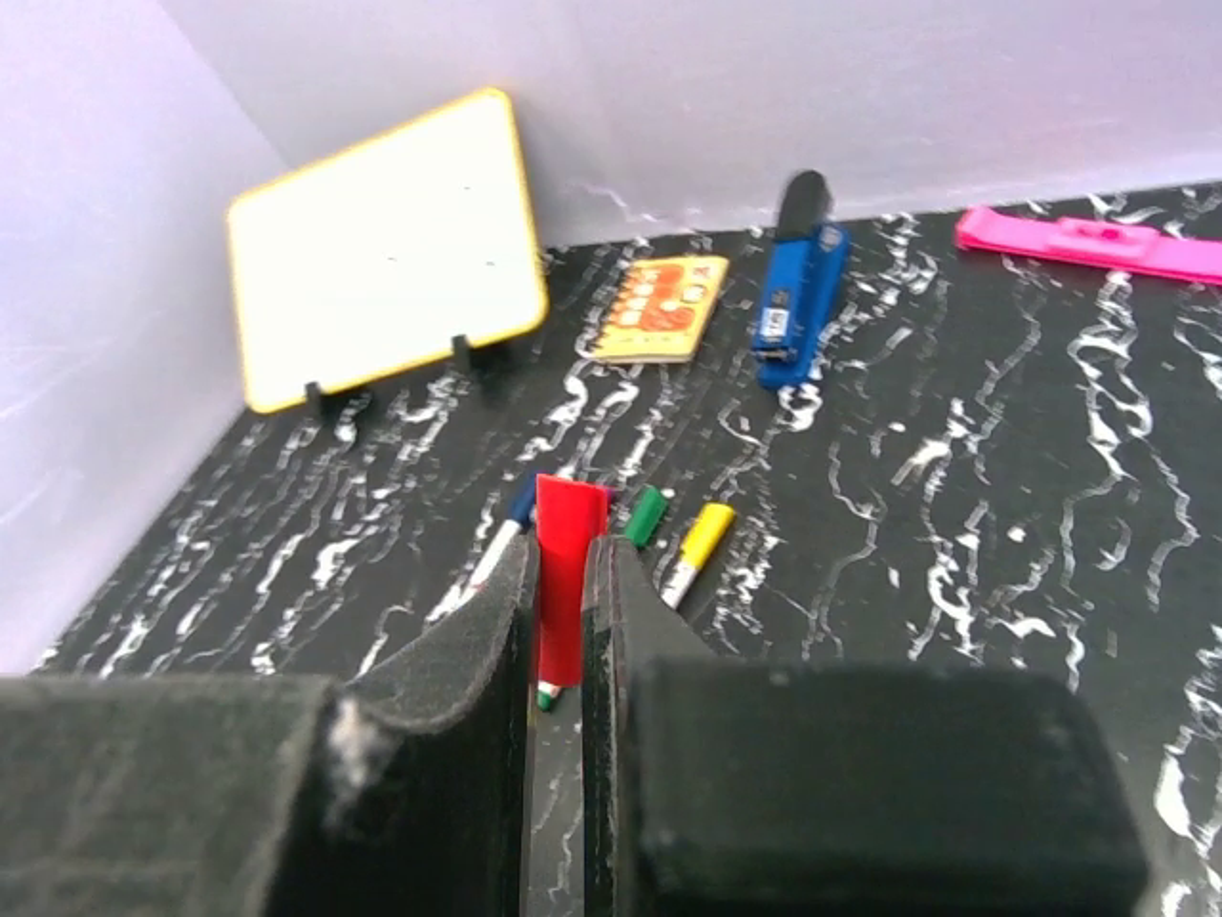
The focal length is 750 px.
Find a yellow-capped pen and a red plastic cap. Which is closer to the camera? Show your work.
Yellow-capped pen: pixel (715, 516), depth ≈ 41.5 cm
Red plastic cap: pixel (569, 511), depth ≈ 14.5 cm
Comparison: 14.5 < 41.5
Answer: red plastic cap
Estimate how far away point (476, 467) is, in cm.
54.2
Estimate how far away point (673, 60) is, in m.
0.537
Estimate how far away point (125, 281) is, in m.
0.673
